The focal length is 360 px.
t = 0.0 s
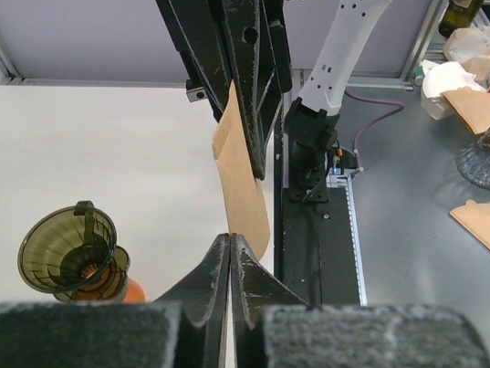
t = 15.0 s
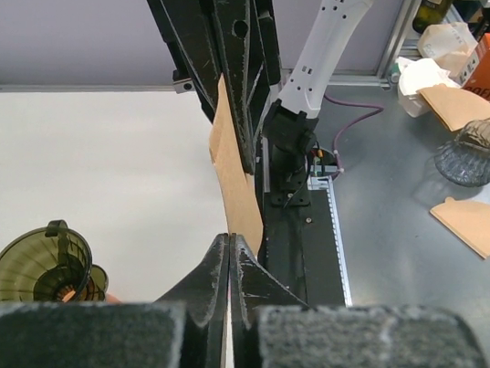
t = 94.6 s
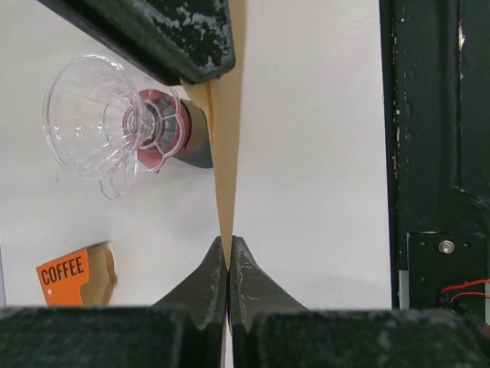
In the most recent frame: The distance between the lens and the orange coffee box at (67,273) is 52.6 centimeters.
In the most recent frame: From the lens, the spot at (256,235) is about 46.5 centimeters away.
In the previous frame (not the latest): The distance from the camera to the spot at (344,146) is 74.5 centimeters.
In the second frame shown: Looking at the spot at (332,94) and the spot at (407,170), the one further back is the spot at (332,94).
